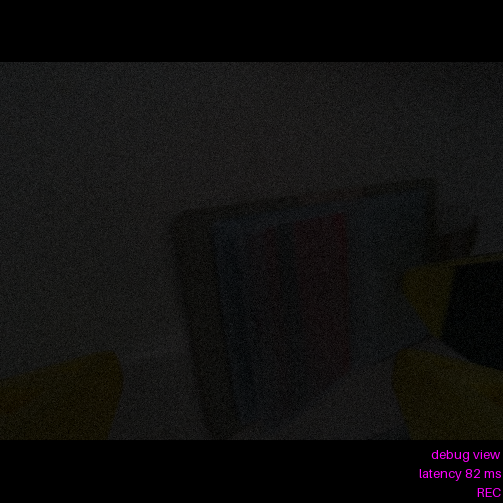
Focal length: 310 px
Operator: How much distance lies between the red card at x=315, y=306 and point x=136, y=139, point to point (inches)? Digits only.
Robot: 4.3
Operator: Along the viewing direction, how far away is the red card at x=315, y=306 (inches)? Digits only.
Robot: 6.1
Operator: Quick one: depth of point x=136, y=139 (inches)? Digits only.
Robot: 4.5
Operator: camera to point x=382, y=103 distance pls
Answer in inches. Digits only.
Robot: 6.6
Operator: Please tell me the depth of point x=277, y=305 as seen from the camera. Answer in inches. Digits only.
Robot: 5.7
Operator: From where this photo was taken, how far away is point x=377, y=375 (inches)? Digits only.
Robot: 7.5
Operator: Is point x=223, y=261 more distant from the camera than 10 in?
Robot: no
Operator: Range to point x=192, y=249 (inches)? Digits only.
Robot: 5.0
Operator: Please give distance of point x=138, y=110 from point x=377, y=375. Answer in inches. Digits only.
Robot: 7.5
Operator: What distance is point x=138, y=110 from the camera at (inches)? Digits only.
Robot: 4.5
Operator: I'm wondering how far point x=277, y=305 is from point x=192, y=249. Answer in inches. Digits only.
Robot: 1.9
